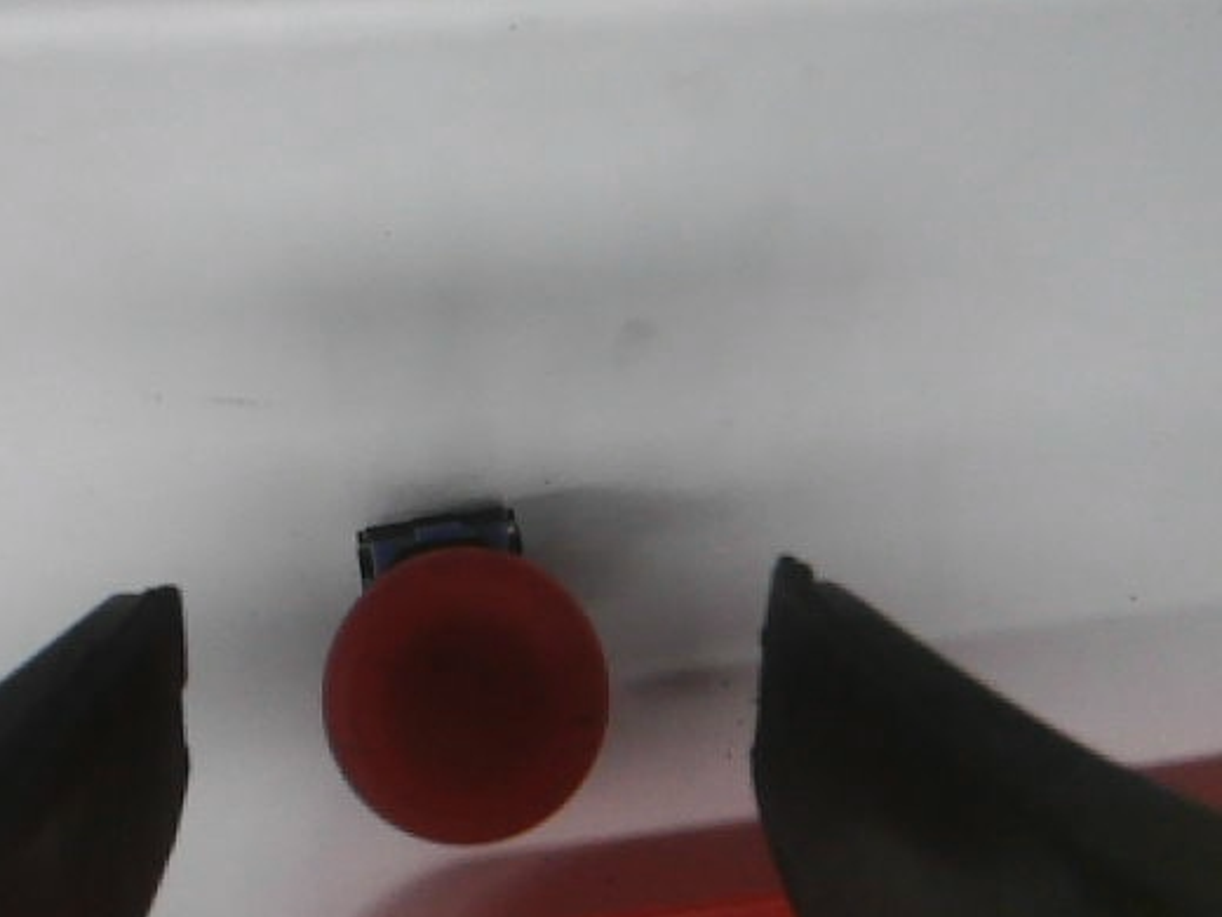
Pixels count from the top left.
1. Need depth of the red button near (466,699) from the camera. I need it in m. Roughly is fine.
0.16
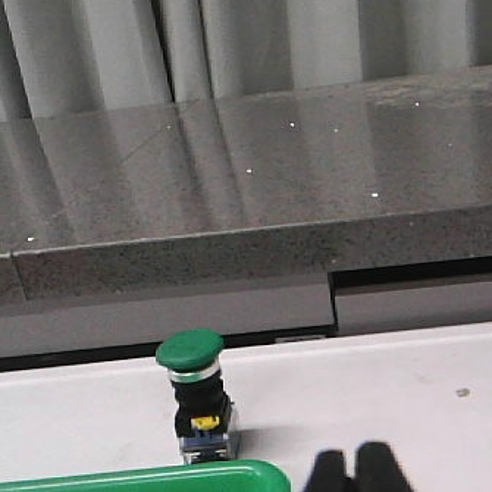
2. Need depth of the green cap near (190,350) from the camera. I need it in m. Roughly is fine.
0.40
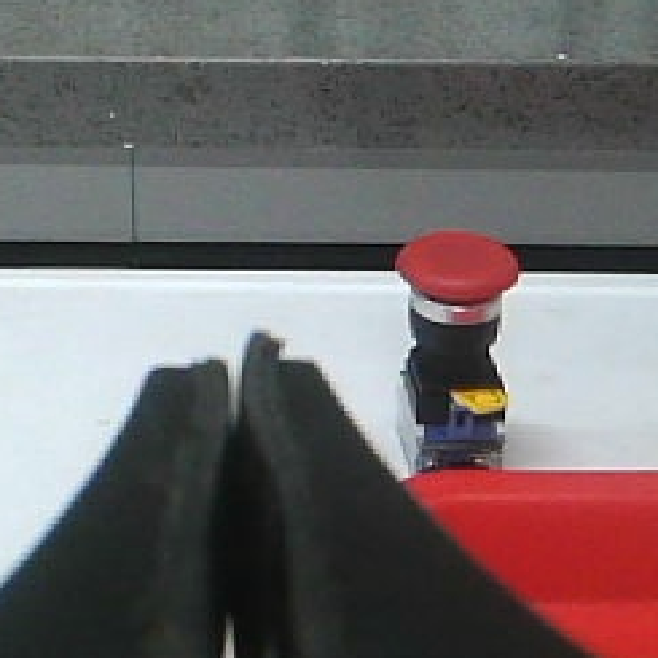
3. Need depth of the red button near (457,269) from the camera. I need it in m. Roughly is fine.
0.42
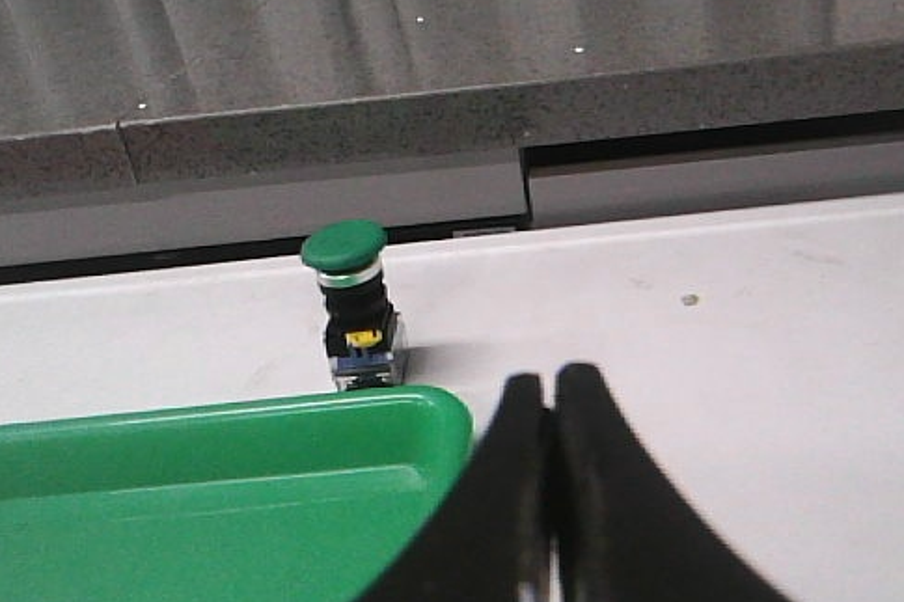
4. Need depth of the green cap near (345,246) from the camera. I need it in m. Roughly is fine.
0.40
